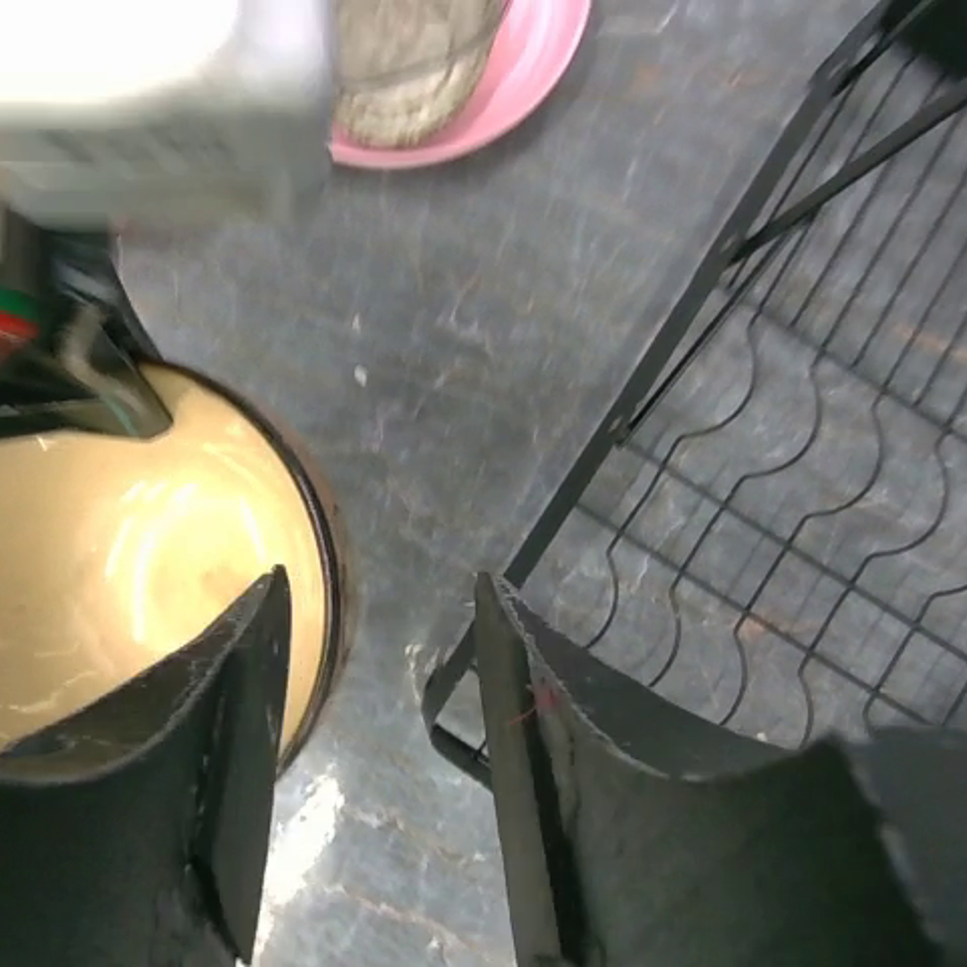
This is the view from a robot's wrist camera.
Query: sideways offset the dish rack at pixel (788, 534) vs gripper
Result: 19.7 cm right
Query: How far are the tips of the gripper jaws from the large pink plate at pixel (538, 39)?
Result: 34.9 cm
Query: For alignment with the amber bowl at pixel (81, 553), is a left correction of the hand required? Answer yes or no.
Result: yes
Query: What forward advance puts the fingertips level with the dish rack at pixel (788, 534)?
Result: 14.7 cm
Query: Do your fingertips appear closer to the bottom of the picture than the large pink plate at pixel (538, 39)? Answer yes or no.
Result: yes
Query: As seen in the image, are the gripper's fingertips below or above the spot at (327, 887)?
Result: above
